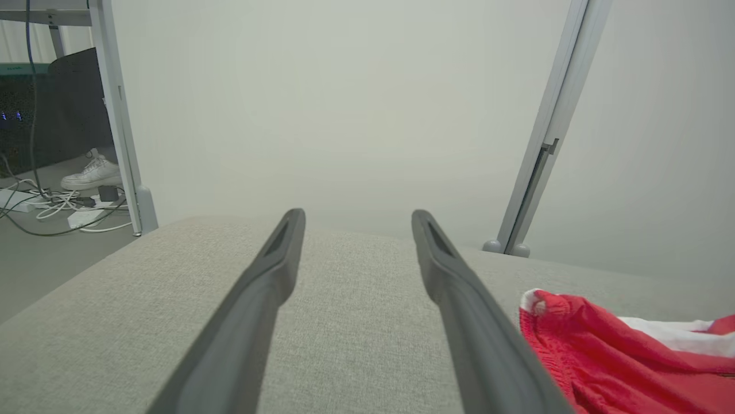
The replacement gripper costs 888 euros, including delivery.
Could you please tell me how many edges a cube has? 12 edges
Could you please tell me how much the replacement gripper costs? 888 euros
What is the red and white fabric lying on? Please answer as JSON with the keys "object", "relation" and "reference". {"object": "red and white fabric", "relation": "on", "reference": "grey textured surface"}
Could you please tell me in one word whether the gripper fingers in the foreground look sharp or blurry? Blurry
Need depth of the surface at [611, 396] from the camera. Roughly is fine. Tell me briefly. Estimated at 0.20 metres.
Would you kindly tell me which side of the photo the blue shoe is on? The shoe on the left is white, not blue.
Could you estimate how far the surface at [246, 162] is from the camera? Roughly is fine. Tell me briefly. Estimated at 0.74 metres.
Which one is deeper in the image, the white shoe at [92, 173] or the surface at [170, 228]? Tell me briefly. The white shoe at [92, 173] is further.
